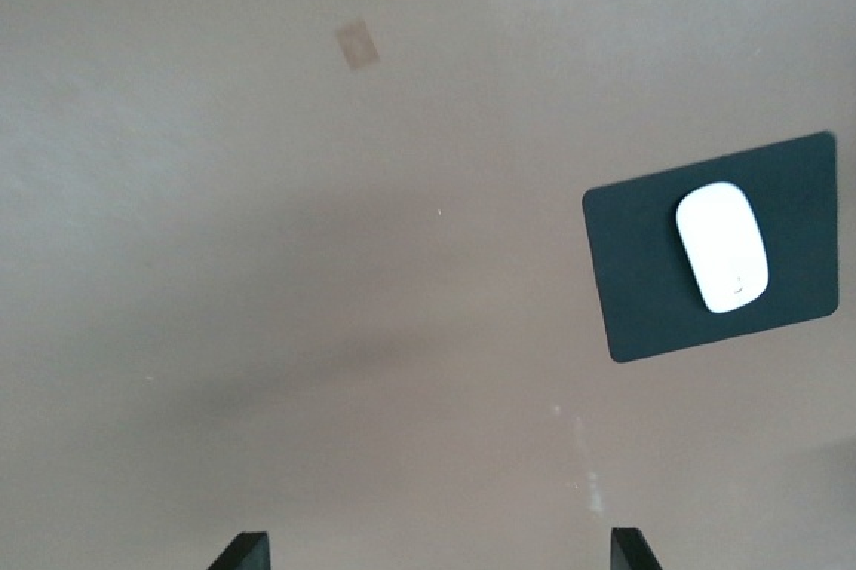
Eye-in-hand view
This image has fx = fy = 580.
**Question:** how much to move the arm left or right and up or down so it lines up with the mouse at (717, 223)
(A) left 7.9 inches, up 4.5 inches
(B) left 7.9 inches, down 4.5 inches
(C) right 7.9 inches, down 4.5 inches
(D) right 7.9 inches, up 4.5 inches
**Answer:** (D)

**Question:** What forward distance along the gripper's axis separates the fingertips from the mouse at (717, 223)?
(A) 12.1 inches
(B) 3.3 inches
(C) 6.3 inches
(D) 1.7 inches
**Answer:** (A)

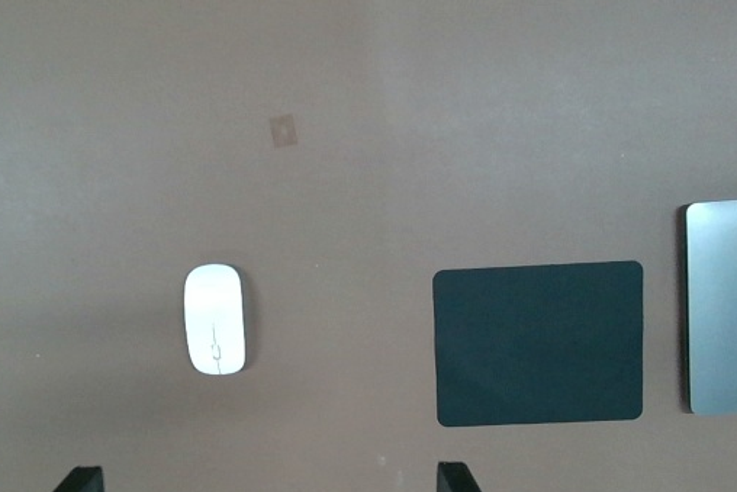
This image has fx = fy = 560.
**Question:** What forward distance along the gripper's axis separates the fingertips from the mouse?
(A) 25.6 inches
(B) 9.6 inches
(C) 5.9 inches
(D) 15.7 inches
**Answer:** (D)

